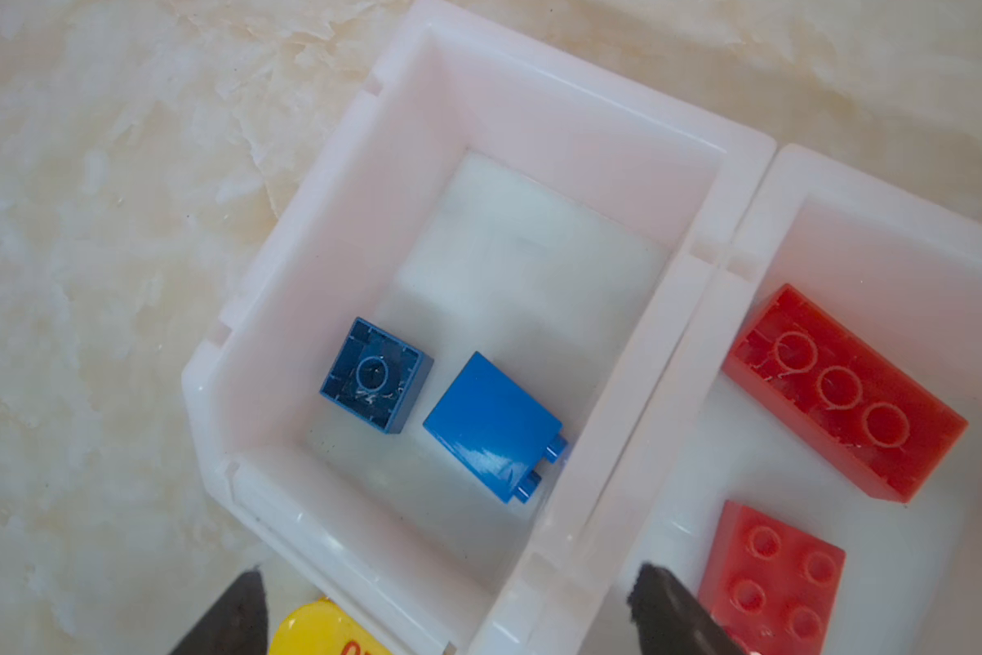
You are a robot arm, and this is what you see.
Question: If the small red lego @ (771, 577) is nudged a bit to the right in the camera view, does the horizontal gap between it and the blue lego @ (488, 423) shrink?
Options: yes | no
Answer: no

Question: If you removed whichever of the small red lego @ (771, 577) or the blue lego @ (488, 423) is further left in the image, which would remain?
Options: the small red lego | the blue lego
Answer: the small red lego

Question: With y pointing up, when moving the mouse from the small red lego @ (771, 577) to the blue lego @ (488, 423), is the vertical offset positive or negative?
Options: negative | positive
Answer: positive

